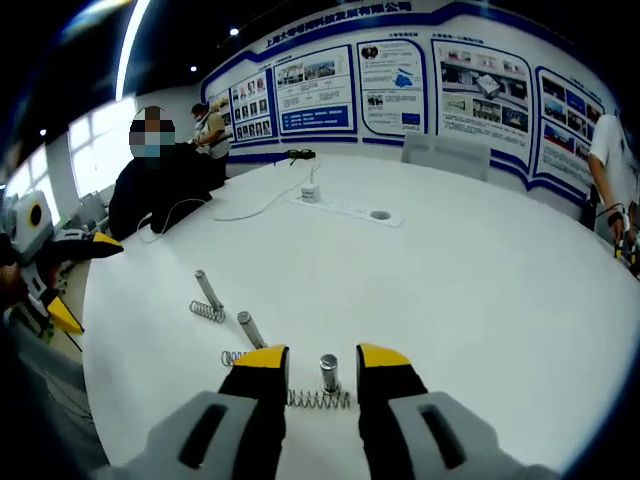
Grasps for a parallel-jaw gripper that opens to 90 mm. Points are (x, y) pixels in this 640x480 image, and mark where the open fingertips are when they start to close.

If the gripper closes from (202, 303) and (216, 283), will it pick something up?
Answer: Yes

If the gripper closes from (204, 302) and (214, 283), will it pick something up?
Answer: Yes

